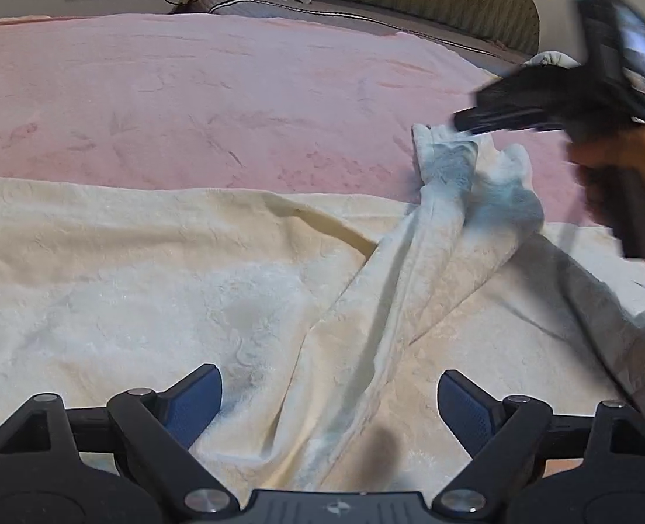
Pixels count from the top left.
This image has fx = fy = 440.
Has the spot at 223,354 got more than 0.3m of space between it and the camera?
no
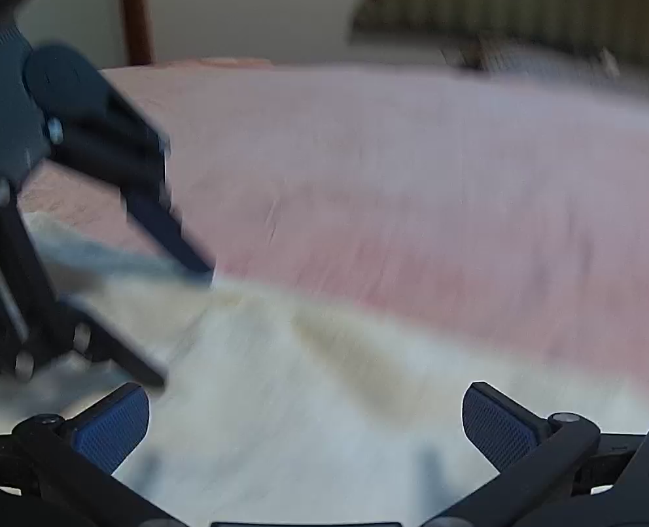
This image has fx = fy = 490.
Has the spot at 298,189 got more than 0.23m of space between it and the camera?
yes
